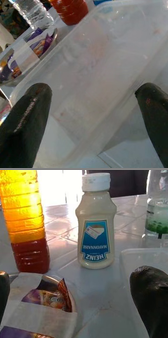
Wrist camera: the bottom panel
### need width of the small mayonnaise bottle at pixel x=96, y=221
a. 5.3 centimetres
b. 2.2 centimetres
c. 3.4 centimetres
a

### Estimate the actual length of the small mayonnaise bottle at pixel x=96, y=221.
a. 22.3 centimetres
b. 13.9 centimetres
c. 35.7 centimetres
b

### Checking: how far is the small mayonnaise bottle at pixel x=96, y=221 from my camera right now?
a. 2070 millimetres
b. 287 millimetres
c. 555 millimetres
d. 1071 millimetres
b

